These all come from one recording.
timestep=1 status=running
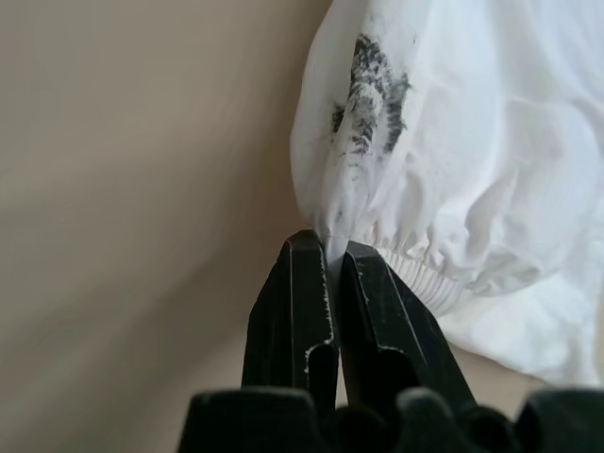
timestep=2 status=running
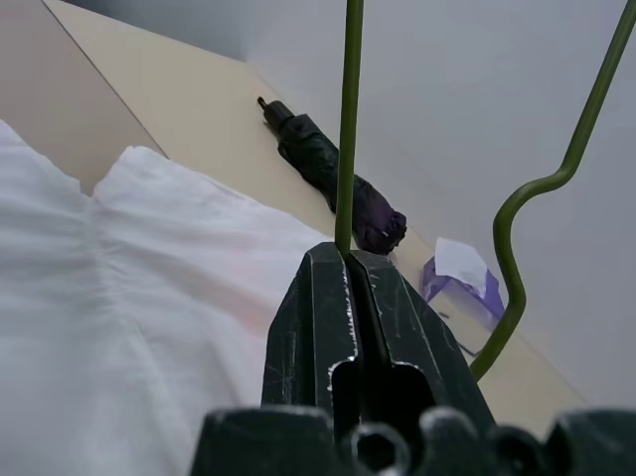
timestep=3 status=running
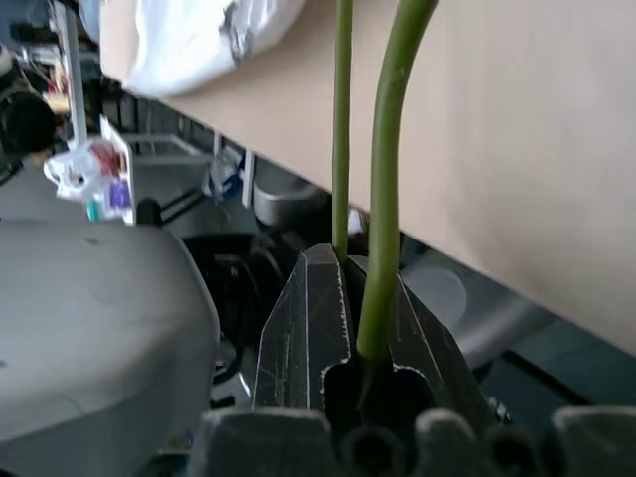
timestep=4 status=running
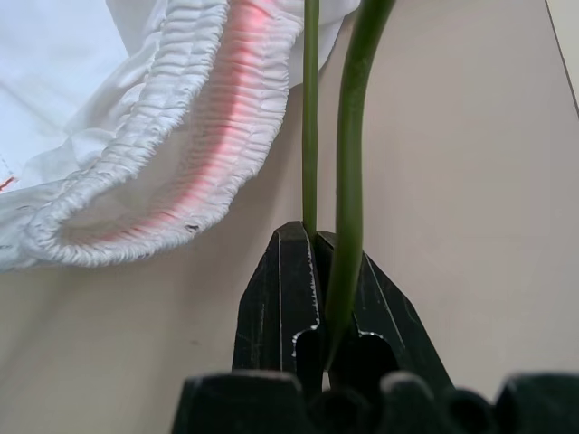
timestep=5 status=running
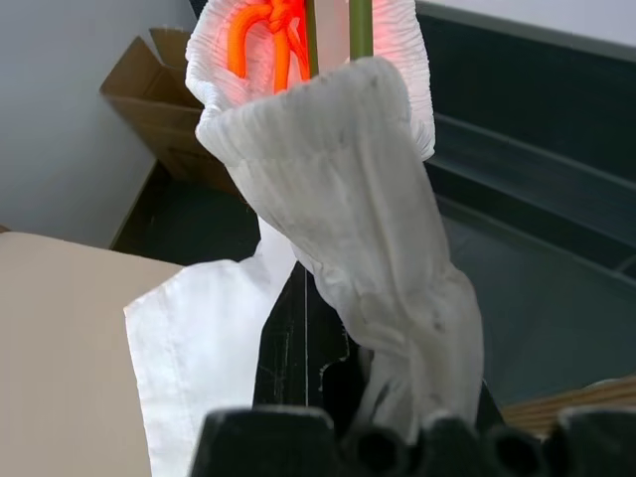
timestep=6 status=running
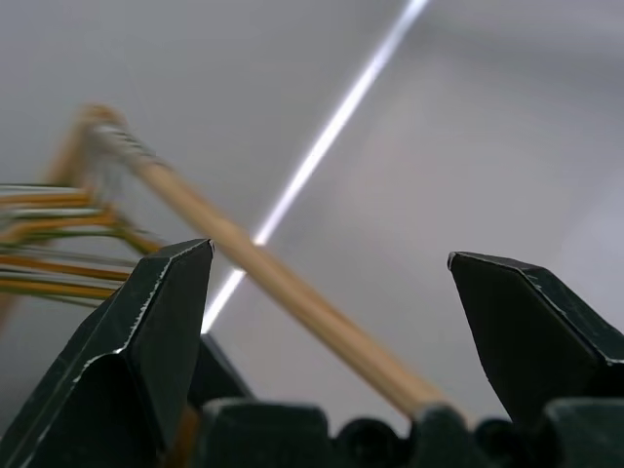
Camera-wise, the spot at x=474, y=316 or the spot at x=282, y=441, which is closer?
The spot at x=282, y=441.
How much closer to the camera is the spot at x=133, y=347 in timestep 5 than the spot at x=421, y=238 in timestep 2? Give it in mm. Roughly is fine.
363 mm.
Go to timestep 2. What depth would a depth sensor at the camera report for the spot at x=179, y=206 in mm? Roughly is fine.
330 mm.
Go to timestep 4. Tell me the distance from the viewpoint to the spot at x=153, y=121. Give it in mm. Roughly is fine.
89 mm.
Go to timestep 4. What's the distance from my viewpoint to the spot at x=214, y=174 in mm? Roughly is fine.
103 mm.
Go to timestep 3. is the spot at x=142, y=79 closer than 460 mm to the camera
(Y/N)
Y.
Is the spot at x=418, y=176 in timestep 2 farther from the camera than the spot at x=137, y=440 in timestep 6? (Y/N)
Y.
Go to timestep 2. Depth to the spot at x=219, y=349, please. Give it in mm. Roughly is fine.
239 mm.
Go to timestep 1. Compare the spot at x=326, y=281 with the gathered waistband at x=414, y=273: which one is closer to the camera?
The spot at x=326, y=281.
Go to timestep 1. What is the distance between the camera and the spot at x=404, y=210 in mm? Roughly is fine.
109 mm.
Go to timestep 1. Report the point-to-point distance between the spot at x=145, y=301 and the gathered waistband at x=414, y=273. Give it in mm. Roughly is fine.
83 mm.
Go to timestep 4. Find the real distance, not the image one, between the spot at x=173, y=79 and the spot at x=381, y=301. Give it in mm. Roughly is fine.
72 mm.
